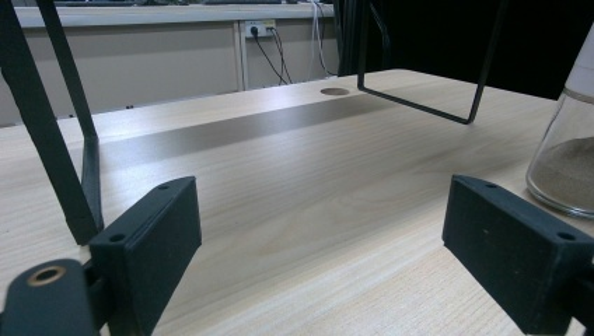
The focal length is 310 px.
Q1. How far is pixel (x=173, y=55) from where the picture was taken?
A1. 138.5 centimeters

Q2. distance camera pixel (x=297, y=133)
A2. 32.6 centimeters

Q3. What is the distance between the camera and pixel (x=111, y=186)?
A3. 24.2 centimeters

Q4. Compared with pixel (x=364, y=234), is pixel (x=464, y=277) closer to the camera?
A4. Yes

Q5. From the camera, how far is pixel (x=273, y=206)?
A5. 21.5 centimeters

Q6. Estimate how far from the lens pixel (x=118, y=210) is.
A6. 21.5 centimeters

